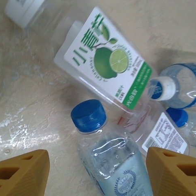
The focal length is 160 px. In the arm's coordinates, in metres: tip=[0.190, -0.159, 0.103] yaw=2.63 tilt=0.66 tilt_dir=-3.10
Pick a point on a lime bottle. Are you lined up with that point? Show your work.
Lime bottle: pixel (105, 65)
Spot straight below the gripper: (50, 120)
Offset right in the picture ≈ 0.039 m
Offset up in the picture ≈ 0.056 m
Picture right, in the arm's axes = (cos(yaw), sin(yaw)) = (cos(2.63), sin(2.63)) = (-0.872, 0.490)
Picture up, in the arm's axes = (-sin(yaw), cos(yaw)) = (-0.490, -0.872)
Move = offset right × picture right + offset up × picture up = 0.039 × (-0.872, 0.490) + 0.056 × (-0.490, -0.872) = (-0.061, -0.030) m
Goal = tip + move = (0.190, -0.159) + (-0.061, -0.030) = (0.129, -0.189) m
Length of the move = √((-0.061)² + (-0.030)²) = 0.068 m
Lined up (within 0.02 m)? 0.068 ≥ 0.02, so no
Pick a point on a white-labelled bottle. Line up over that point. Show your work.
White-labelled bottle: pixel (166, 134)
Spot straight below the gripper: (50, 120)
Offset right in the picture ≈ 0.145 m
Offset up in the picture ≈ -0.032 m
Picture right, in the arm's axes = (cos(yaw), sin(yaw)) = (cos(2.63), sin(2.63)) = (-0.872, 0.490)
Picture up, in the arm's axes = (-sin(yaw), cos(yaw)) = (-0.490, -0.872)
Move = offset right × picture right + offset up × picture up = 0.145 × (-0.872, 0.490) + (-0.032) × (-0.490, -0.872) = (-0.111, 0.099) m
Goal = tip + move = (0.190, -0.159) + (-0.111, 0.099) = (0.079, -0.060) m
Length of the move = √((-0.111)² + 0.099²) = 0.149 m
Lined up to begin with (within 0.02 m)? 0.149 ≥ 0.02, so no
